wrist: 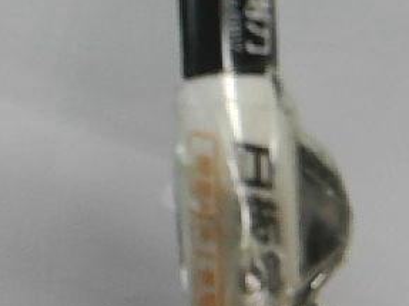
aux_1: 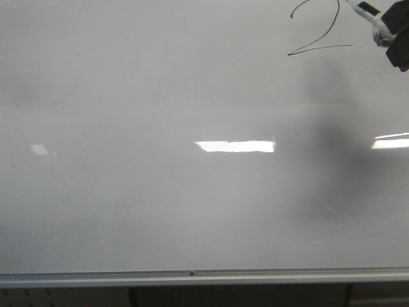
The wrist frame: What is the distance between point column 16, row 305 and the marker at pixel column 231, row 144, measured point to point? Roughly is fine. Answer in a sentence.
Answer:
Measured in 3D, the distance from point column 16, row 305 to the marker at pixel column 231, row 144 is 20 cm.
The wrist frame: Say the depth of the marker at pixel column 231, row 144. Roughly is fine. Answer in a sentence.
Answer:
Looking through the camera, the marker at pixel column 231, row 144 is about 9 cm away.
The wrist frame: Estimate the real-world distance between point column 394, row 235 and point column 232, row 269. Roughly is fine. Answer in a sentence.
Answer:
As the crow flies, point column 394, row 235 to point column 232, row 269 is 13 cm.
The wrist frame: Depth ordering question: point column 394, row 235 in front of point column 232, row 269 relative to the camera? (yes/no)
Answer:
no
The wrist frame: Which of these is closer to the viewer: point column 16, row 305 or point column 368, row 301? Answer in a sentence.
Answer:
Comparing point column 16, row 305 with point column 368, row 301, the nearer to the camera is point column 368, row 301.
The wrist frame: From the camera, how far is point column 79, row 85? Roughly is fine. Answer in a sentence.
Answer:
Along the camera's viewing axis, point column 79, row 85 is 22 cm out.
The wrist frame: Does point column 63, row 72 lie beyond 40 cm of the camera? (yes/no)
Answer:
no
